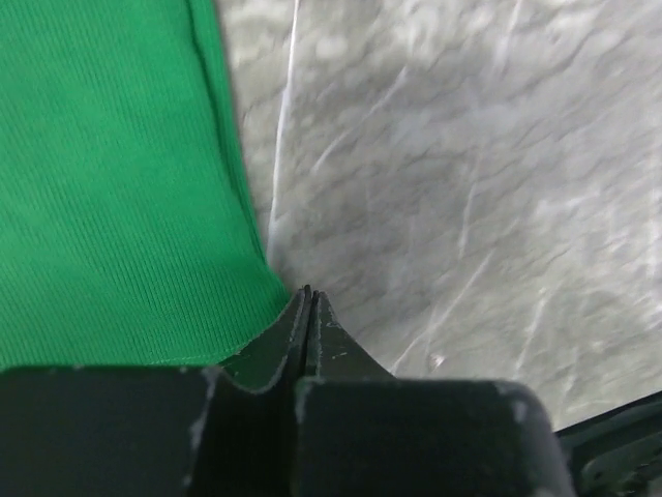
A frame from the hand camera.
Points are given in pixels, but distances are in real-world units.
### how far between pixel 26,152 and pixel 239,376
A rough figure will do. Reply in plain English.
Straight-line distance, pixel 26,152 to pixel 239,376: 0.10 metres.

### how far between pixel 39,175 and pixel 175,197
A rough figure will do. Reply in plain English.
Straight-line distance, pixel 39,175 to pixel 175,197: 0.04 metres.

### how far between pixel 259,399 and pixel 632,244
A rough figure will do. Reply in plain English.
Straight-line distance, pixel 259,399 to pixel 632,244: 0.21 metres.

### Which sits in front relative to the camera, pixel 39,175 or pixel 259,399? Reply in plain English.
Between pixel 259,399 and pixel 39,175, the nearer to the camera turns out to be pixel 259,399.

